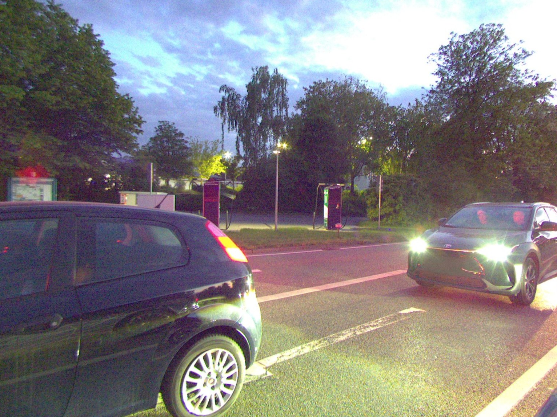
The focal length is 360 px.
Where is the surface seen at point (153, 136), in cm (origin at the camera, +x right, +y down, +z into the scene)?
(-1598, -885, 4629)

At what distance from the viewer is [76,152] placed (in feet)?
71.5

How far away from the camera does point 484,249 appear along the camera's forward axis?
5.44 metres

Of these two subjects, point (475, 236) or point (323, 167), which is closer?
point (475, 236)

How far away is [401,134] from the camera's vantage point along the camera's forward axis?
5454 centimetres

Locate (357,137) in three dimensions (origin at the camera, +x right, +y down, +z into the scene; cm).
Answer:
(974, -831, 4382)

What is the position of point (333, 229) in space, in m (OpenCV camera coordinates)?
(2.86, 1.02, 18.58)

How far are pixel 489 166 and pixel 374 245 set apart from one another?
76.4 feet

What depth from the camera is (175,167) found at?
149ft

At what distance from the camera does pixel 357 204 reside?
41746 millimetres

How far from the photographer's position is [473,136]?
105 feet

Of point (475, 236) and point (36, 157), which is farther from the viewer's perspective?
point (36, 157)

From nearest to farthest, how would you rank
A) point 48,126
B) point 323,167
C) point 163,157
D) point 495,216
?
point 495,216 → point 48,126 → point 323,167 → point 163,157

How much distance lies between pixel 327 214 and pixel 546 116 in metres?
30.2

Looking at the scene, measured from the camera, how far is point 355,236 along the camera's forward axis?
15729 millimetres

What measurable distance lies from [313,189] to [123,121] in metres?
20.4

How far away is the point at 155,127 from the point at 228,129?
52.7ft

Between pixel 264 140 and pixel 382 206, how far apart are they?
13.5 meters

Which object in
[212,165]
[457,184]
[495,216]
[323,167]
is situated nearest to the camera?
[495,216]

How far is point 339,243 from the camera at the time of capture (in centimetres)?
1306

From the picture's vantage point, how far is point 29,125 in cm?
2100

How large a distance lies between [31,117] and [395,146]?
181 ft
